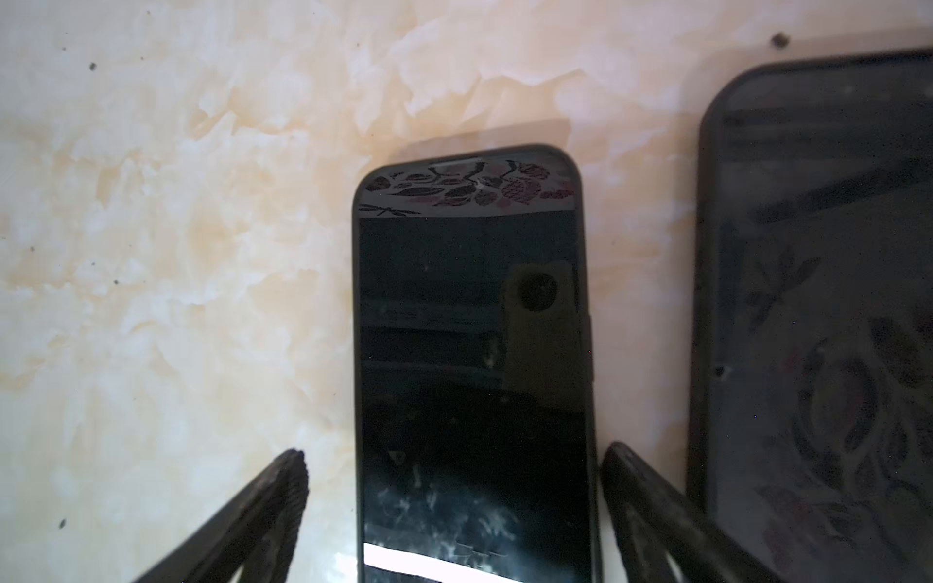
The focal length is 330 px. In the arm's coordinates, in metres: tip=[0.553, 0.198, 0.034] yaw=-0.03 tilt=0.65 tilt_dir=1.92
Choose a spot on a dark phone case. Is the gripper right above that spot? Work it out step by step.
Dark phone case: pixel (552, 150)
Spot straight below the gripper: (451, 459)
Gap right in the picture ≈ 0.031 m
Gap up in the picture ≈ 0.086 m
Picture right, in the arm's axes = (cos(yaw), sin(yaw)) = (cos(-0.03), sin(-0.03)) = (1.000, -0.030)
Picture up, in the arm's axes = (-sin(yaw), cos(yaw)) = (0.030, 1.000)
Move = gap right × picture right + gap up × picture up = 0.031 × (1.000, -0.030) + 0.086 × (0.030, 1.000) = (0.034, 0.085) m
Goal = tip + move = (0.553, 0.198) + (0.034, 0.085) = (0.587, 0.283) m
Length of the move = √(0.034² + 0.085²) = 0.092 m
Lined up (within 0.02 m)? 0.092 ≥ 0.02, so no
